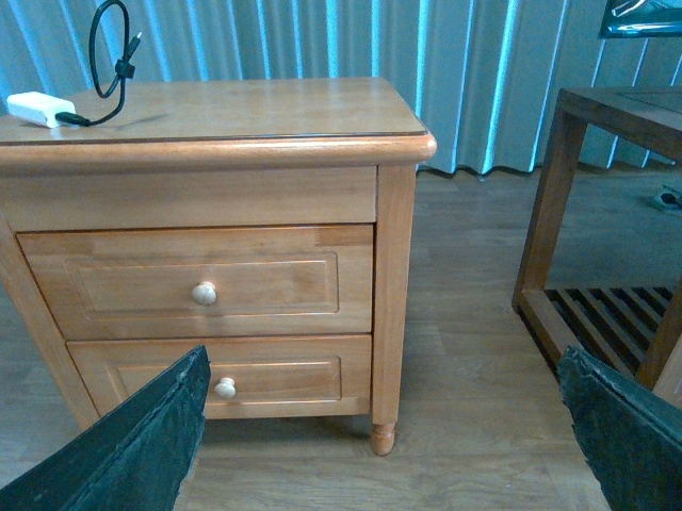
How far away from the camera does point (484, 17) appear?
137.1 cm

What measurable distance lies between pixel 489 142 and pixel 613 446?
163.4 cm

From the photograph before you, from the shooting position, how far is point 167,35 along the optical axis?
1406mm

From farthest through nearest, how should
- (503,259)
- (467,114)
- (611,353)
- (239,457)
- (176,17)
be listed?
(467,114), (176,17), (503,259), (611,353), (239,457)

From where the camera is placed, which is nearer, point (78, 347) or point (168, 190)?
point (168, 190)

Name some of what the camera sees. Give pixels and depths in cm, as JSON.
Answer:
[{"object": "dark wooden table", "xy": [581, 118], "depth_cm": 66.0}]

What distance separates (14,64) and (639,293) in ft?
6.53

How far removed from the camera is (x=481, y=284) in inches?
40.21

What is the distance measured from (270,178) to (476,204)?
1.13 meters

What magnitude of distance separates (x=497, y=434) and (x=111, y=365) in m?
0.57

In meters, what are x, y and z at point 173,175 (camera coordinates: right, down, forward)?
(-0.161, -0.082, 0.403)

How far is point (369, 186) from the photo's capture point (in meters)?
0.41

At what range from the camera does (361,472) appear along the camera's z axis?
62.4cm

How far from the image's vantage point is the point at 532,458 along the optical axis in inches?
24.99

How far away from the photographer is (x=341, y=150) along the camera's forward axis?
0.39m

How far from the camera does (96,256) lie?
1.469 ft

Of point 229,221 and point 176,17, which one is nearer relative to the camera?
point 229,221

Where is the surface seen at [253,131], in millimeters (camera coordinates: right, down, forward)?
(-85, -123, 404)
